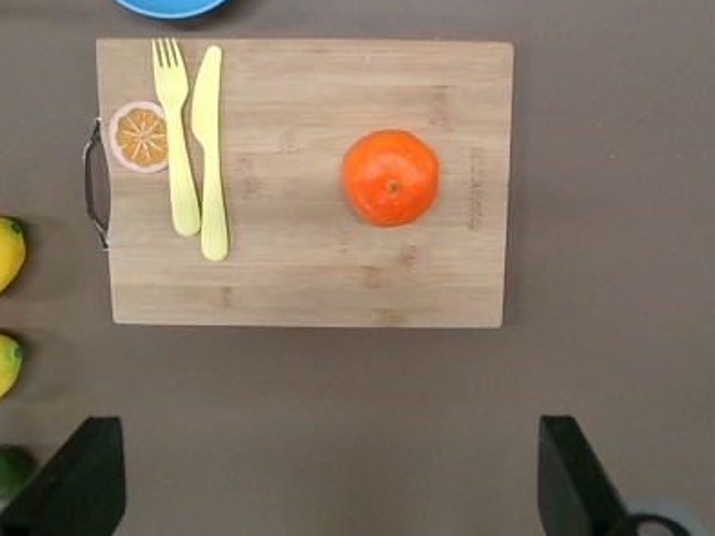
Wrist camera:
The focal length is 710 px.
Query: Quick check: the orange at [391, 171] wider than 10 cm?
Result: no
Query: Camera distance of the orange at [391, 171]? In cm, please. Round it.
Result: about 51 cm
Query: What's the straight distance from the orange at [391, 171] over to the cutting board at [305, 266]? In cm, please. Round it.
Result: about 13 cm
